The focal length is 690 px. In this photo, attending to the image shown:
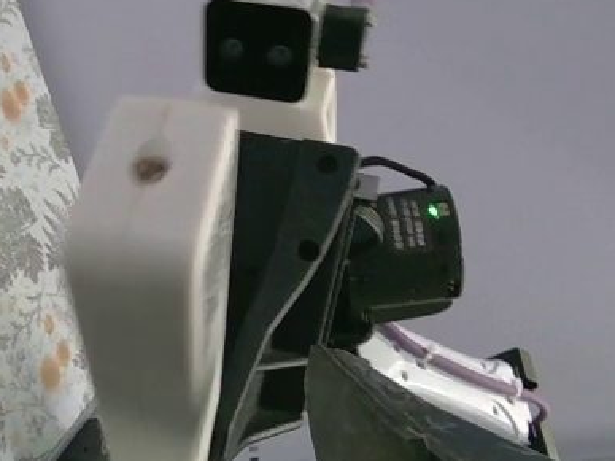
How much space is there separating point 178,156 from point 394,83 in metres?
0.76

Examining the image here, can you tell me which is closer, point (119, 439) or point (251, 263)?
point (119, 439)

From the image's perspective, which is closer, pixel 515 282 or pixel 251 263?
pixel 251 263

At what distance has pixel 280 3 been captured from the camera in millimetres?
246

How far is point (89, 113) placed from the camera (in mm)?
869

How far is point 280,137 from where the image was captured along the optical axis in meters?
0.26

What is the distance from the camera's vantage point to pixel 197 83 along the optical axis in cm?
84.9

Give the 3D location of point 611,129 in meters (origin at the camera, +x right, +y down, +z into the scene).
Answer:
(0.321, -0.107, 0.830)

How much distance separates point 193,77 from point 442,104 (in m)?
0.29

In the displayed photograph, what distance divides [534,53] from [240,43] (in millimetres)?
629

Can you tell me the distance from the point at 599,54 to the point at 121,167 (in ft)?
2.63

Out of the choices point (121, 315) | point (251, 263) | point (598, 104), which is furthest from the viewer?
point (598, 104)

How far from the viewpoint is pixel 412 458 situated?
0.10 meters

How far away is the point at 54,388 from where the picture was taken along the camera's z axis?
68.1 cm

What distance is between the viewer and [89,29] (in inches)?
33.11

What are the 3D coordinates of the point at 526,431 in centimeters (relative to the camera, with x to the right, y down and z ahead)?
(14.7, 13.8, 49.7)

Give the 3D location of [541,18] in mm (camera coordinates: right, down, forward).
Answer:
(241, -224, 805)

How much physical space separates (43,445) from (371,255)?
468 mm

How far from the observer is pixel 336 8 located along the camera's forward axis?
0.849 ft

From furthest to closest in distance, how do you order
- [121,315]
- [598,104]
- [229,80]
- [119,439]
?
[598,104]
[229,80]
[119,439]
[121,315]

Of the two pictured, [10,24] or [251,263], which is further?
[10,24]

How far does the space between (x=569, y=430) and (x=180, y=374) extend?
36.03 inches

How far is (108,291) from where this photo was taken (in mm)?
100
